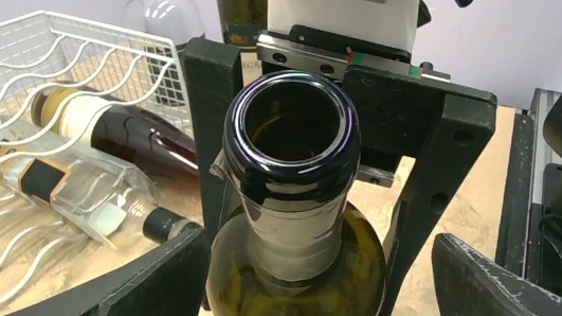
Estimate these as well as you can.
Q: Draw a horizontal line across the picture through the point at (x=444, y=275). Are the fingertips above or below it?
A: above
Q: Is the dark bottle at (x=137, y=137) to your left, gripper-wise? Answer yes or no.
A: yes
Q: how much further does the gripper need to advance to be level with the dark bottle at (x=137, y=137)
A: 254 mm
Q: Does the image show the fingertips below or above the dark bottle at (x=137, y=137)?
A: below
